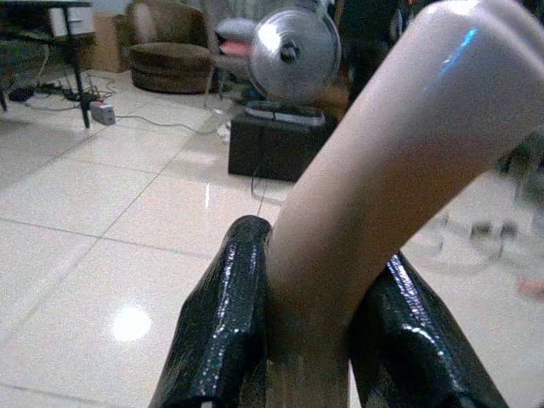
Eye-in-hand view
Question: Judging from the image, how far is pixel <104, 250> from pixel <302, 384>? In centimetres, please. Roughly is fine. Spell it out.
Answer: one hundred thirteen centimetres

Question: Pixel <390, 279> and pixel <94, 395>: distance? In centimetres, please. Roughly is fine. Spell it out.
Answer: eighty-nine centimetres

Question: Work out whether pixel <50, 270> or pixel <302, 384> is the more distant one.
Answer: pixel <50, 270>

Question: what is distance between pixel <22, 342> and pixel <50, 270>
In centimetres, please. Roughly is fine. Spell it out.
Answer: twenty-two centimetres

